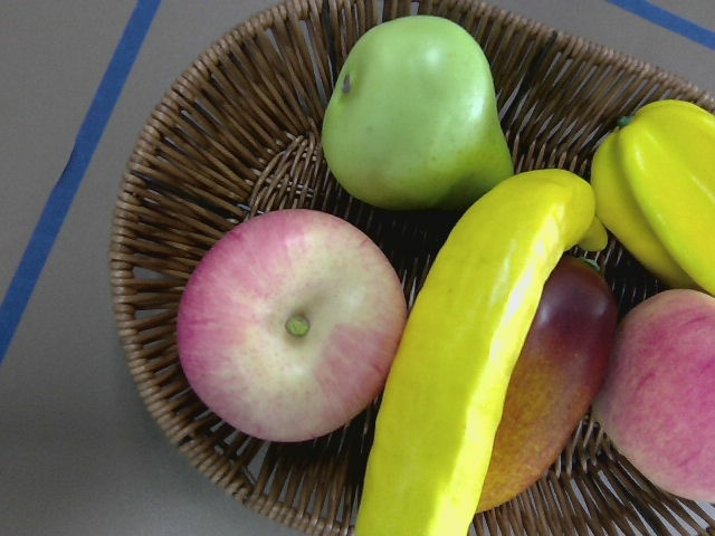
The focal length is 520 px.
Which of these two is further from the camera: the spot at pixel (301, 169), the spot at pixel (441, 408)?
The spot at pixel (301, 169).

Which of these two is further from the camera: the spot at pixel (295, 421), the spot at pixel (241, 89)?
The spot at pixel (241, 89).

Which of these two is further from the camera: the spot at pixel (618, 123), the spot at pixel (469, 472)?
The spot at pixel (618, 123).

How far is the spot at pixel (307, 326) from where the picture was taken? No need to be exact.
About 170 mm.

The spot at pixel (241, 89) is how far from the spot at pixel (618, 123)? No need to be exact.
About 167 mm.

